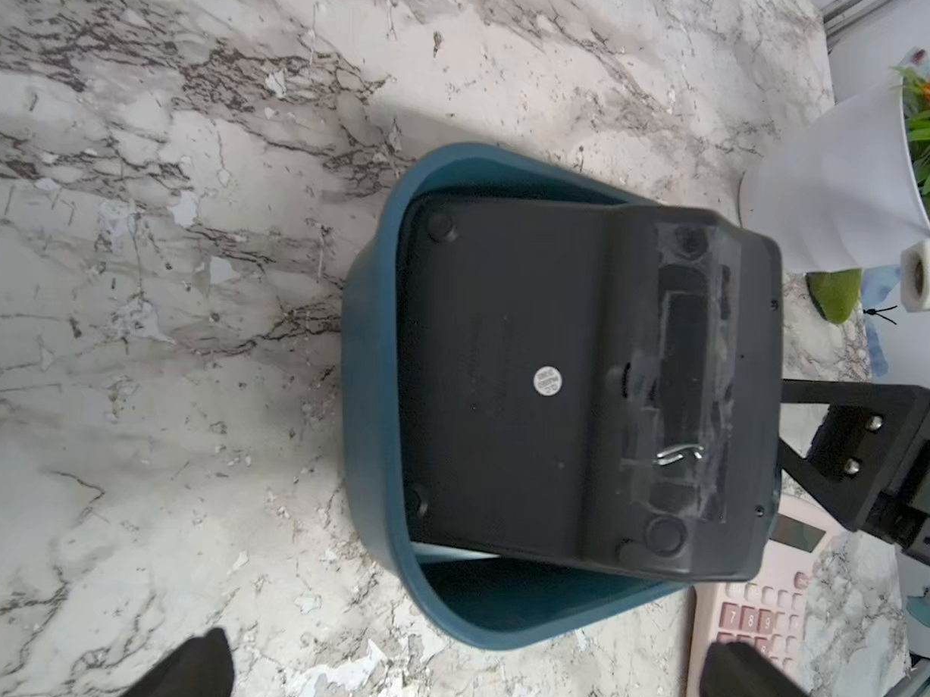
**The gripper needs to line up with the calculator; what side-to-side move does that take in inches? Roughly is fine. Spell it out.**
right seven inches

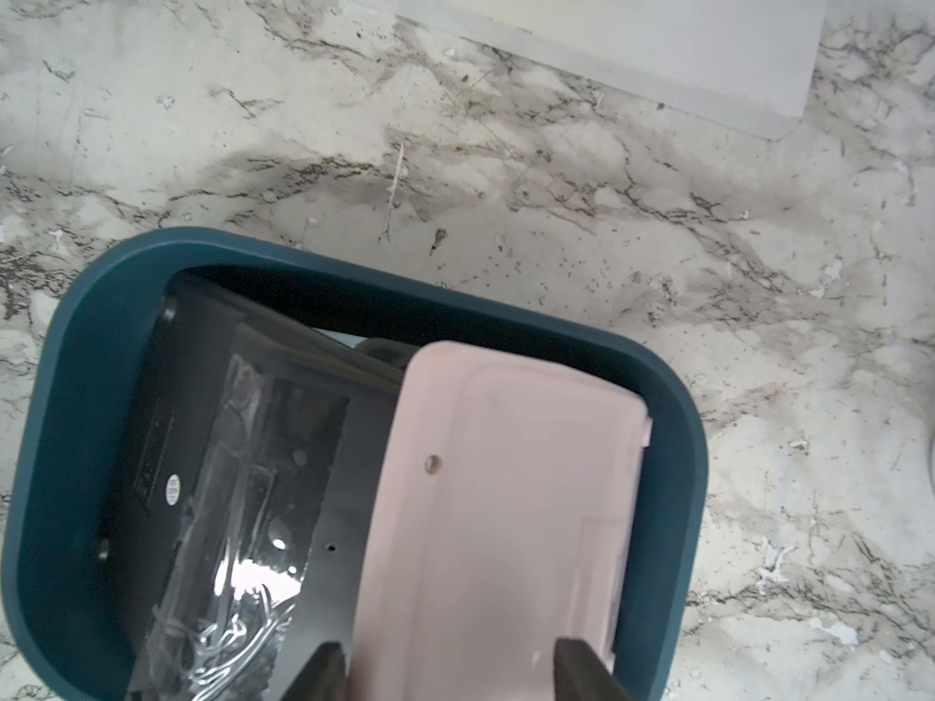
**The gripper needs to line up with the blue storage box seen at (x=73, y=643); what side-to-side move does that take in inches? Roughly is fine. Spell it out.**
left five inches

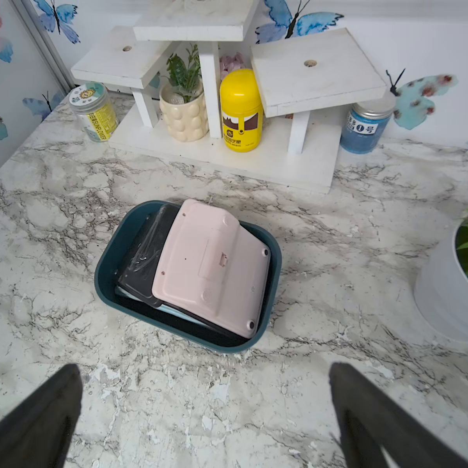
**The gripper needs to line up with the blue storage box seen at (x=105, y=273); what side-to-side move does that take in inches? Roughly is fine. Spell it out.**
left five inches

